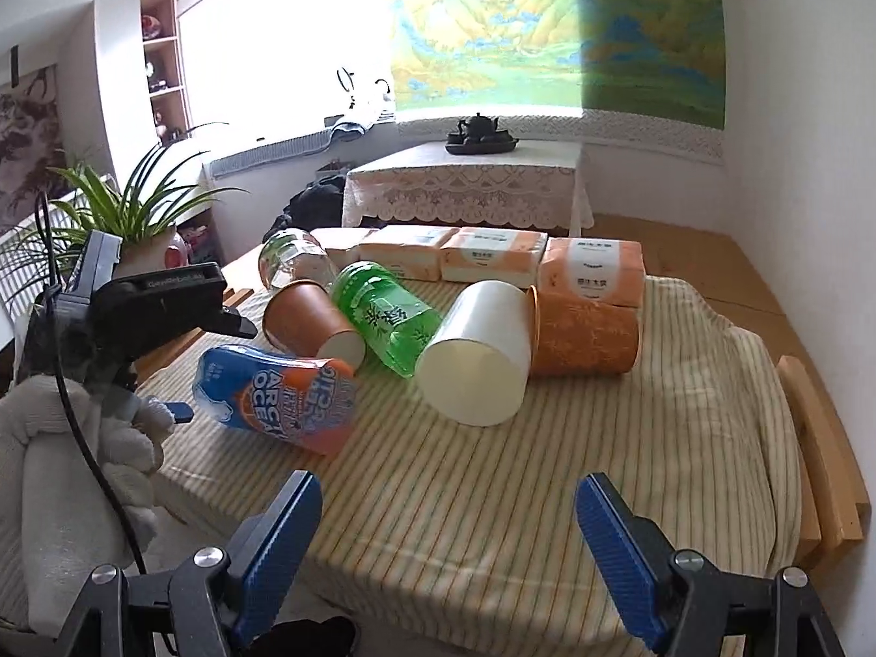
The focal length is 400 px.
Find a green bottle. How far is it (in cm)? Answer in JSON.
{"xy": [387, 319], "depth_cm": 30.7}
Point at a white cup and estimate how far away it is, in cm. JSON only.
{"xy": [479, 361], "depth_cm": 25.2}
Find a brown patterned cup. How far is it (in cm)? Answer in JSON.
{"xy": [310, 322], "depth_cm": 31.1}
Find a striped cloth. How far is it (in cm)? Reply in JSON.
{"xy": [511, 504], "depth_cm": 23.2}
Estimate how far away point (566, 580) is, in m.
0.188
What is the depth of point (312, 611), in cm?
79.3
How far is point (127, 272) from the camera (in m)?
0.386
